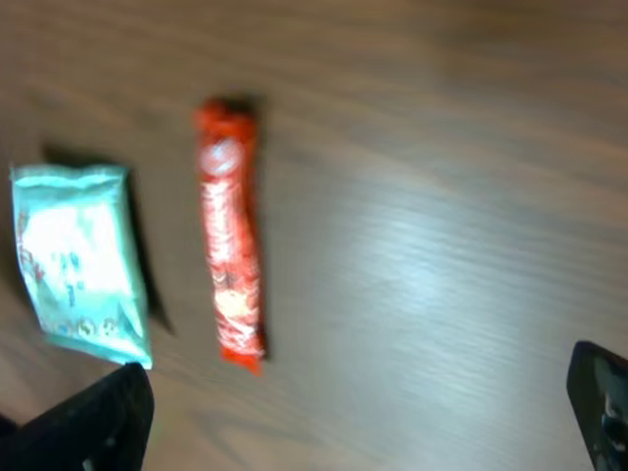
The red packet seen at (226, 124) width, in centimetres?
My estimate is 2.5 centimetres.

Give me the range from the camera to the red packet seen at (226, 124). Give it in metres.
0.191 metres.

